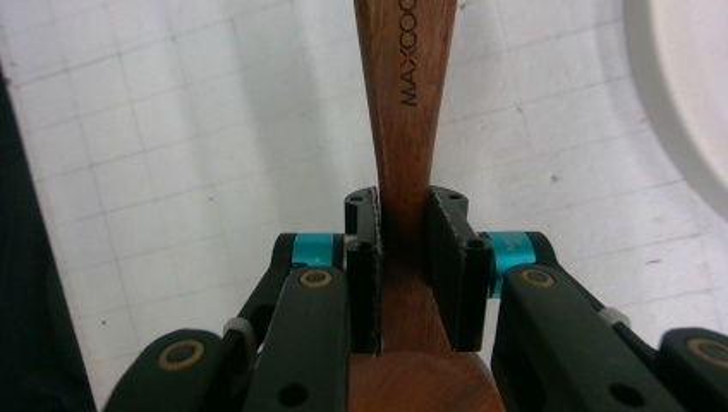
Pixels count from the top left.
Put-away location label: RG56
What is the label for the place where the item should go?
The item should go to the location labelled RG56.
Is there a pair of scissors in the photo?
No, there are no scissors.
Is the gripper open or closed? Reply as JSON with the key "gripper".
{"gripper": "closed"}
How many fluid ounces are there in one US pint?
There are 16 US fluid ounces in one US pint.
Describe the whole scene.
A black gripper with teal parts is holding a brown wooden utensil between its jaws. Beneath it is a whitish surface marked with faint grid lines. Part of a white, round-edged object shows at the right, and there is a dark area along the left edge.
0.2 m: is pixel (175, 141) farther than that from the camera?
No.
